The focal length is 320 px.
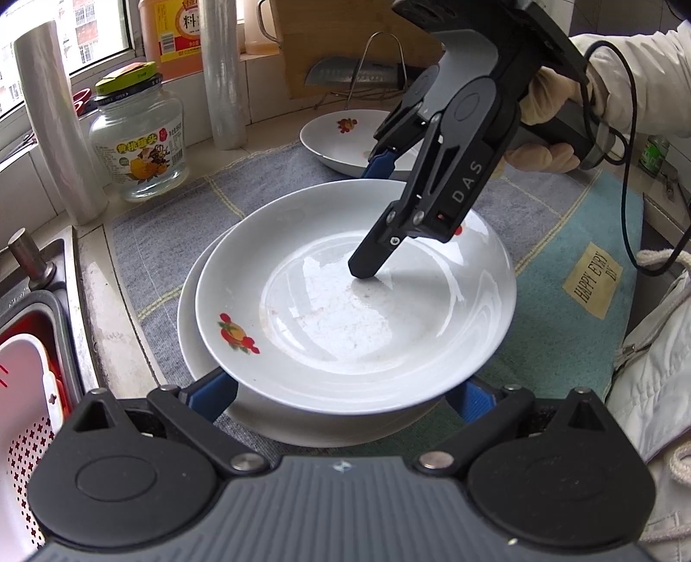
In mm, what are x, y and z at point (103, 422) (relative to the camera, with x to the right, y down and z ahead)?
(-73, 40, 73)

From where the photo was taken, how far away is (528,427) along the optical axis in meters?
0.09

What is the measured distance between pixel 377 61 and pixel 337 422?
50.1 centimetres

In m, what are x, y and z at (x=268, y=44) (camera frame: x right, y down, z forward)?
(-0.112, -0.374, 0.372)

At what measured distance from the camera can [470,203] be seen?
0.438ft

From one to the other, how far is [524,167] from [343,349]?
0.543 feet

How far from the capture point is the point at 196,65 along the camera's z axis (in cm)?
32.8

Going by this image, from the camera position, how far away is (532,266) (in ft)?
0.85

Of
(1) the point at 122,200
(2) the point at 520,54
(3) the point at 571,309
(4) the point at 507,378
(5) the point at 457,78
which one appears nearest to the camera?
(2) the point at 520,54

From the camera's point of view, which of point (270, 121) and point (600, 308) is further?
point (270, 121)

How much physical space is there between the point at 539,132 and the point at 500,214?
157mm

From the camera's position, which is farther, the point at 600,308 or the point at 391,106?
the point at 391,106

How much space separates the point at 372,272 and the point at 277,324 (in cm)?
6.3

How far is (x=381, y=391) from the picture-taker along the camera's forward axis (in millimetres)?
135

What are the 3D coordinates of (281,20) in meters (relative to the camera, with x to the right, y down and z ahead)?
(-0.080, -0.358, 0.307)

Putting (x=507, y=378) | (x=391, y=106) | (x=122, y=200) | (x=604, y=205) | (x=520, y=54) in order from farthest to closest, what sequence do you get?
(x=391, y=106)
(x=604, y=205)
(x=122, y=200)
(x=507, y=378)
(x=520, y=54)

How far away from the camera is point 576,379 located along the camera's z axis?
185mm

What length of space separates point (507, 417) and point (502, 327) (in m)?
0.06

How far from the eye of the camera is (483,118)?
0.11 m

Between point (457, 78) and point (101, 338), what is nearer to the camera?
point (457, 78)

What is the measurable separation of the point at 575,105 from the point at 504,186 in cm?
20.8

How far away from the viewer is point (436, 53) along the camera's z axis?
1.582ft

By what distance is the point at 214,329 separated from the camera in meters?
0.15
